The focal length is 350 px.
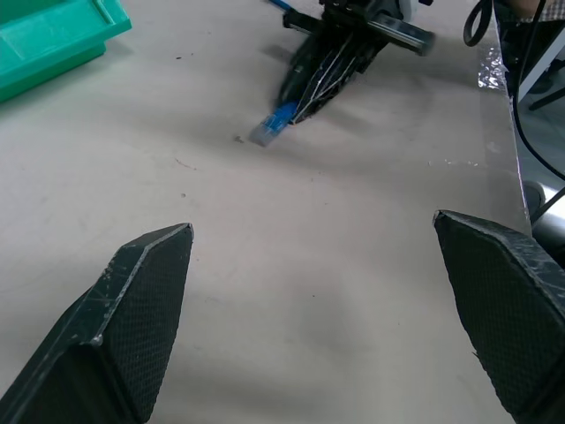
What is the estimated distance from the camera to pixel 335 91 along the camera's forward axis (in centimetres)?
23.4

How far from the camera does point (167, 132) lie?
0.206 meters

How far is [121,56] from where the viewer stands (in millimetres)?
245

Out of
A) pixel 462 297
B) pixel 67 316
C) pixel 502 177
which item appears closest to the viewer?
pixel 67 316

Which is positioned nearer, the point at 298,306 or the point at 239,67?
the point at 298,306

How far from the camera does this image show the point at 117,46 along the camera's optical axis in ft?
0.829

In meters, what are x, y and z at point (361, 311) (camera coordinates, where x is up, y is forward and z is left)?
(-0.042, 0.150, -0.034)

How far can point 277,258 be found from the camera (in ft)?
0.535

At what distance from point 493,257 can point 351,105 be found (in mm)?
179

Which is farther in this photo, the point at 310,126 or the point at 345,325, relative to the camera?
the point at 310,126

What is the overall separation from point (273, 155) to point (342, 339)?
108mm

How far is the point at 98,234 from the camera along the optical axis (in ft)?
0.534

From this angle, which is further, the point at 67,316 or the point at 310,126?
the point at 310,126

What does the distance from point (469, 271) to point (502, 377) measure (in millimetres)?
24

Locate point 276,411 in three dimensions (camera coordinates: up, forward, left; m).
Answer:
(-0.071, 0.124, 0.002)

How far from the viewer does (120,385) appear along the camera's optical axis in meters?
0.061

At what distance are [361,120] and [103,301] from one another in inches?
7.80

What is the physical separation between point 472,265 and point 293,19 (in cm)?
23.5

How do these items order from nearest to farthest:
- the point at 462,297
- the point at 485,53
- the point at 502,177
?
the point at 462,297, the point at 502,177, the point at 485,53

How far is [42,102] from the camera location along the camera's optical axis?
21.4 cm

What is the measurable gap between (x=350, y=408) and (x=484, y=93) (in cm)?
23.9

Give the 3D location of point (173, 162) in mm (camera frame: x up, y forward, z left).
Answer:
(28, 193, 61)

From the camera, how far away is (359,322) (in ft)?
0.483
